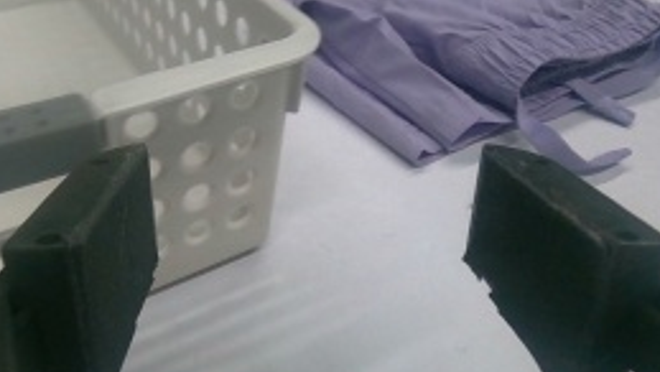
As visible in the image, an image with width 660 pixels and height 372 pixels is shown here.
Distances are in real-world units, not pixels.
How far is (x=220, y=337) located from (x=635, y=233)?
0.127 meters

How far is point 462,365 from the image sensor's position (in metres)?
0.176

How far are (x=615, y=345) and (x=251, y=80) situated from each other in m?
0.102

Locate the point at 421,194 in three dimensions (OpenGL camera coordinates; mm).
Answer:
(38, -4, -238)

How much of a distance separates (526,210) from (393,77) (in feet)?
0.638

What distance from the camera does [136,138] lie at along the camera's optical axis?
13.3 cm

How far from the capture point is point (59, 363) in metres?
0.075

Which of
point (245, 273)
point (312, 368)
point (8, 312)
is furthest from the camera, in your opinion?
point (245, 273)

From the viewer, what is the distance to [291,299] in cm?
18.7

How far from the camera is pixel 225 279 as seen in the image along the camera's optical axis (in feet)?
0.618

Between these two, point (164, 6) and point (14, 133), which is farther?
point (164, 6)

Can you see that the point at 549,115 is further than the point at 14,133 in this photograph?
Yes

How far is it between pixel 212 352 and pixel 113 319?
8.9 cm

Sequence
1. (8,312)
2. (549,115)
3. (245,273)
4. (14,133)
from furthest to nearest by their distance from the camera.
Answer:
(549,115), (245,273), (14,133), (8,312)

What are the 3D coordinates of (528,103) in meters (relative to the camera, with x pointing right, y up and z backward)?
(0.101, 0.042, -0.294)

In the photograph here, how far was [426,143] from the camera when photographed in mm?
257

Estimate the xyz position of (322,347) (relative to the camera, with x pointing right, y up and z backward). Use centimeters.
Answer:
(-0.3, -5.2, -17.4)

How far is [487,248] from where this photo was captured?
4.21 inches

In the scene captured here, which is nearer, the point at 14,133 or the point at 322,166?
the point at 14,133

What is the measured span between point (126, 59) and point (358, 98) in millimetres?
122

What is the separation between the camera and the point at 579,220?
0.276 feet

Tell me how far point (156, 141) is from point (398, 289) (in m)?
0.101

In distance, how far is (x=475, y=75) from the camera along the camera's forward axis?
0.939ft
